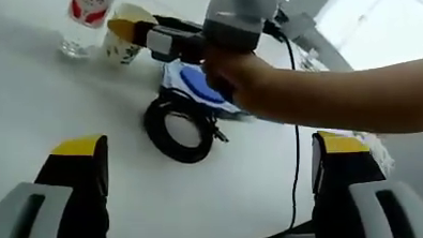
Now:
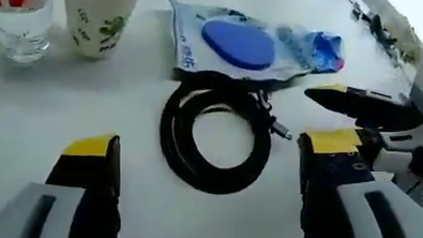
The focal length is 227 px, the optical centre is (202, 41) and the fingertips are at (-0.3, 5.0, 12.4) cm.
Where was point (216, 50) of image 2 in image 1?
[186, 83]
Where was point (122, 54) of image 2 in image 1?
[131, 69]
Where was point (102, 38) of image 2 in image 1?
[125, 55]
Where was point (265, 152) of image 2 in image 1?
[208, 146]
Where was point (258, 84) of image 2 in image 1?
[211, 108]
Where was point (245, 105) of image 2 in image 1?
[199, 119]
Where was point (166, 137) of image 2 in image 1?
[147, 121]
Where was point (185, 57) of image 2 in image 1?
[167, 81]
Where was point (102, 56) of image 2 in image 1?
[120, 67]
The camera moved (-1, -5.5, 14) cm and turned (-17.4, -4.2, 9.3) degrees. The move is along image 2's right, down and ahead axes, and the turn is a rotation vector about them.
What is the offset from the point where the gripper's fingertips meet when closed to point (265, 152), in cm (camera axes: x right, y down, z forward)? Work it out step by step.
Same point in image 1: (208, 146)
Lens distortion: large, but it mostly cancels out here
Corrected for the turn = (208, 146) rotated by (17.4, 4.2, -9.3) degrees = (234, 68)
Parallax in y = 68 − 152 = -84 px
Pixels from centre = 68 − 41 = 27 px
Depth = (focal length × move down − pixels from centre × move ahead) / parallax = (227 × (-5.5) − 27 × 14) / (-84) = (-1248.5 − 378) / (-84) = -1626.5 / (-84) = 19.4 cm
Right of the camera ≈ 6.0 cm
Down from the camera ≈ 10.7 cm
From the fingertips = (right, down, depth) − fingertips = (6.0, 10.7, 19.4) − (-0.3, 5.0, 12.4) = (6.3, 5.7, 7.0) cm
Between the fingers? no
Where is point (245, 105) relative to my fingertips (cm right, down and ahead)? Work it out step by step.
Same point in image 1: (199, 119)
Lens distortion: small
Corrected for the turn = (199, 119) rotated by (17.4, 4.2, -9.3) degrees = (222, 46)
Parallax in y = 46 − 105 = -59 px
Pixels from centre = 46 − 41 = 5 px
Depth = (focal length × move down − pixels from centre × move ahead) / parallax = (227 × (-5.5) − 5 × 14) / (-59) = (-1248.5 − 70) / (-59) = -1318.5 / (-59) = 22.3 cm
Right of the camera ≈ 4.4 cm
Down from the camera ≈ 6.6 cm
From the fingertips = (right, down, depth) − fingertips = (4.4, 6.6, 22.3) − (-0.3, 5.0, 12.4) = (4.7, 1.6, 9.9) cm
Between the fingers? no
